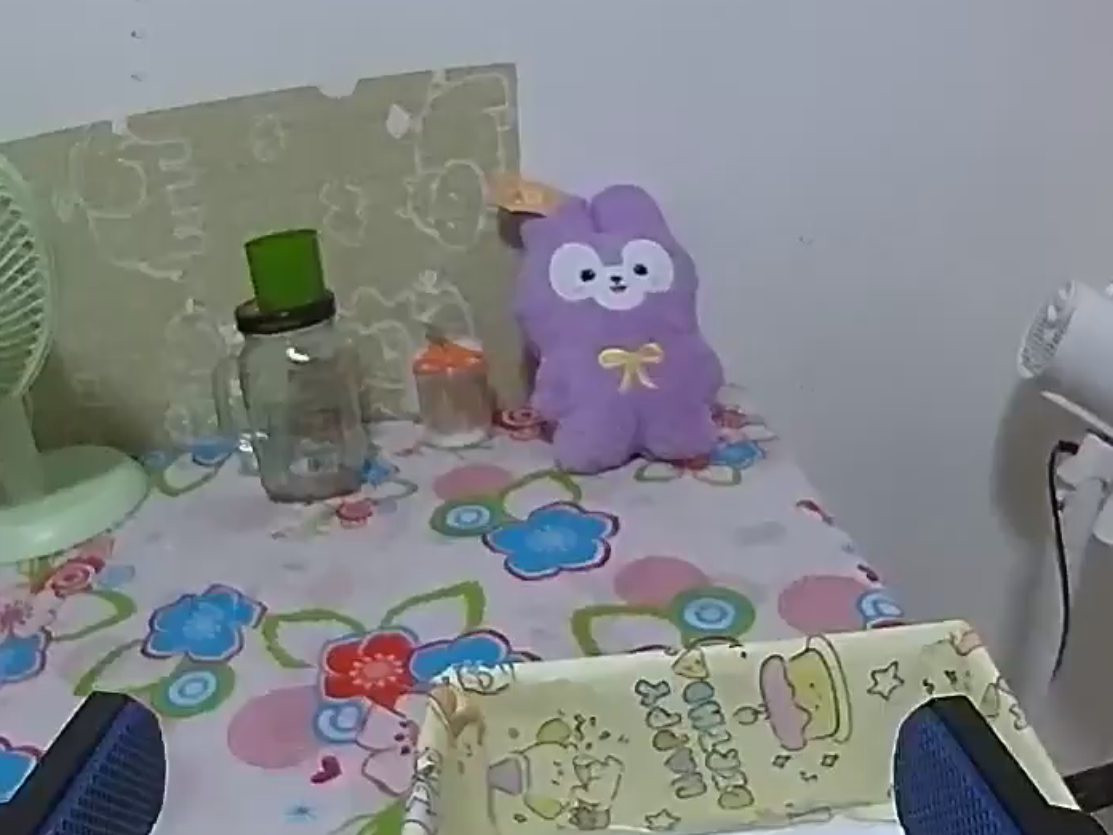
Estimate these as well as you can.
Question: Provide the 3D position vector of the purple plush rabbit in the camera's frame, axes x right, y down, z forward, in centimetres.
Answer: 7.0, -4.3, 67.9

